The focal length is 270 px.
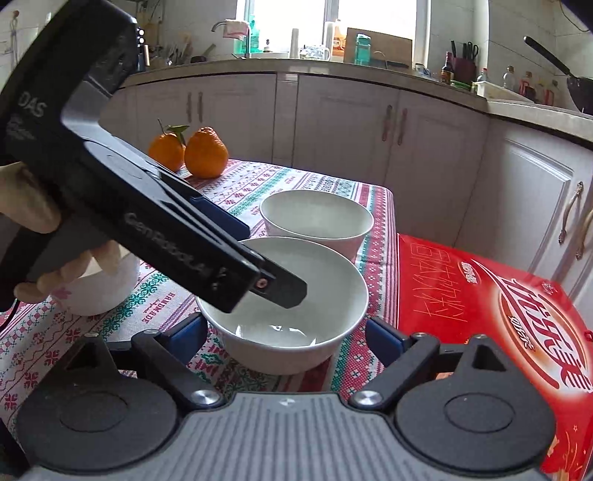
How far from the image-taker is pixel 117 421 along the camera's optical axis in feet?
0.131

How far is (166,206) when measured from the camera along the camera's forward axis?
9.2cm

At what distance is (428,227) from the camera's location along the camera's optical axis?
105.0 cm

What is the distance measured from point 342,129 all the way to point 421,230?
0.528 metres

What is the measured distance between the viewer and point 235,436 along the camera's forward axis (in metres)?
0.043

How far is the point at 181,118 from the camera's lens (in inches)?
42.70

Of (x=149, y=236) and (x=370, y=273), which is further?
(x=370, y=273)

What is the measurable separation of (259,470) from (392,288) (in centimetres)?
24.6

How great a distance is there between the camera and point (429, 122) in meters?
0.836

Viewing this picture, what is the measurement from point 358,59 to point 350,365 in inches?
50.82

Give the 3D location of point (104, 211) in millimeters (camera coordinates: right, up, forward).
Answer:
(-61, 14, 77)

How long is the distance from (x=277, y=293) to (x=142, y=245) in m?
0.072

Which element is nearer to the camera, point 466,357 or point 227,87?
point 466,357

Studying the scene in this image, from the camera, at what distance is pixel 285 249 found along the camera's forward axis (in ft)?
0.695

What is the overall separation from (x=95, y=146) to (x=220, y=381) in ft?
0.489

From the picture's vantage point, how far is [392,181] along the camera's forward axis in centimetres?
100.4

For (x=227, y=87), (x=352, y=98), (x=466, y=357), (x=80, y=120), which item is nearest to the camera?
(x=466, y=357)

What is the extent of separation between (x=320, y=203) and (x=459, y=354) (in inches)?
9.55

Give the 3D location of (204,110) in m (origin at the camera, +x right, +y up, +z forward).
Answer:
(-0.358, 0.622, 1.041)

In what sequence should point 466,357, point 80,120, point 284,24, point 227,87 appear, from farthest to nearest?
point 284,24, point 227,87, point 80,120, point 466,357

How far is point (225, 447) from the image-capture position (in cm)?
4.0

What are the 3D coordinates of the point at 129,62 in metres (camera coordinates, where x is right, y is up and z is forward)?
(-0.090, 0.109, 0.110)

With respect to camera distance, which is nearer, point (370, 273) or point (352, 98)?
point (370, 273)
